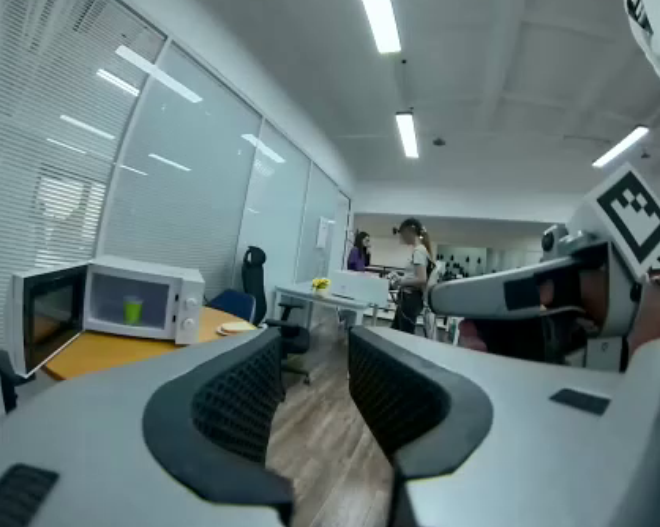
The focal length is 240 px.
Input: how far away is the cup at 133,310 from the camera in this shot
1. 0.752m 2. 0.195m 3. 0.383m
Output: 1
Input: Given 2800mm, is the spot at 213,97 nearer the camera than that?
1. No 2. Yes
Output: 2
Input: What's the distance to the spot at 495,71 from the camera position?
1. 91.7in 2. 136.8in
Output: 1
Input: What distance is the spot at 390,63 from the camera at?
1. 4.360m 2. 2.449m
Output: 2
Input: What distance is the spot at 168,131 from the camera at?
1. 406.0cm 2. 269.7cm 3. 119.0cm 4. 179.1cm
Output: 3
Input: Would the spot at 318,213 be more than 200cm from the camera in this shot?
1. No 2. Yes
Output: 2
